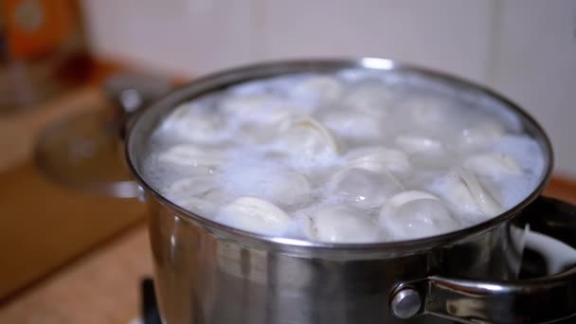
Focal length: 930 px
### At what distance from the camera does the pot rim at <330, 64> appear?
approximately 545 mm

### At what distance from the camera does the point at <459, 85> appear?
approximately 513 mm

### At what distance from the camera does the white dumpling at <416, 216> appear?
approximately 402 mm

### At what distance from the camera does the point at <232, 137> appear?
approximately 497 mm

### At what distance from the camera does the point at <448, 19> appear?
approximately 587 mm

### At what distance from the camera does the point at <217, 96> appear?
approximately 531 mm

